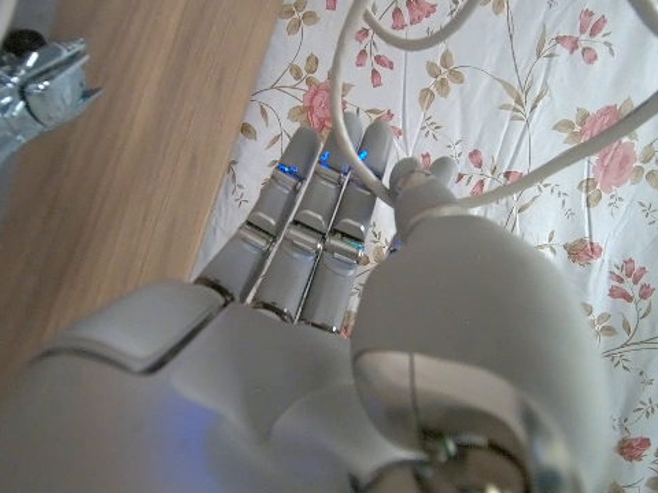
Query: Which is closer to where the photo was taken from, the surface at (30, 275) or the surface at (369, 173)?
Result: surface at (369, 173)
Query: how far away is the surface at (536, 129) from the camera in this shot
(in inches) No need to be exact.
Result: 16
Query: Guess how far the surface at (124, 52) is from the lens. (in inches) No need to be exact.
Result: 7
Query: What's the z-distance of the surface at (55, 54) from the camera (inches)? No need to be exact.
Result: 5
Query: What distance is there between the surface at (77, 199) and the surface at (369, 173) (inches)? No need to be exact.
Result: 7
